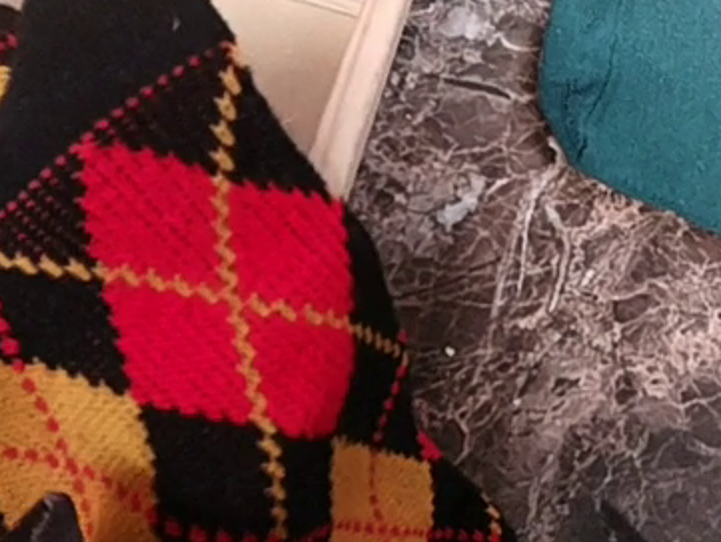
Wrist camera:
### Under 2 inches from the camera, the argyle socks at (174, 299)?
no

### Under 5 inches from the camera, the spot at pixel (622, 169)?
no

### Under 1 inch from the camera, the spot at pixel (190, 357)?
no

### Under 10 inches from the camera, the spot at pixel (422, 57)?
yes

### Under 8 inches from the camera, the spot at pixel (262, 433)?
yes

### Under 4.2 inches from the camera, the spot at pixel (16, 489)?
yes

